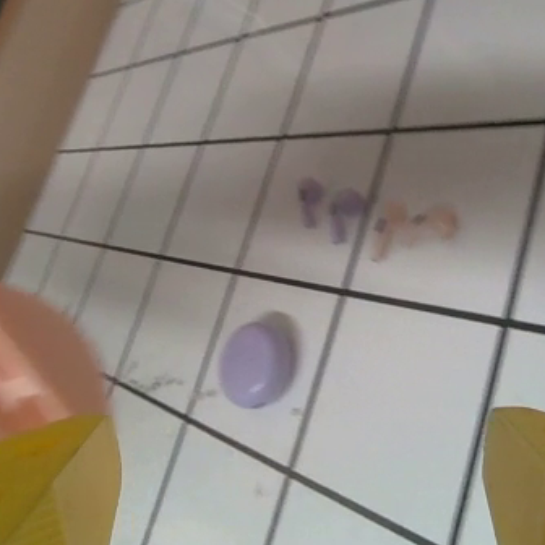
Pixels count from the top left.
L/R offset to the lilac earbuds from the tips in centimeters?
Close to 1.3 centimeters right.
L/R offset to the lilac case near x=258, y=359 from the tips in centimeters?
Close to 1.9 centimeters left.
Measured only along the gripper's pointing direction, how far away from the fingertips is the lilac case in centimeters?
About 21.7 centimeters along the axis.
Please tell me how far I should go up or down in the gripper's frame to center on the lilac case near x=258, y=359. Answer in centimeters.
Move 16.4 centimeters down.
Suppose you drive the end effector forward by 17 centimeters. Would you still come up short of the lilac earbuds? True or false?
True.
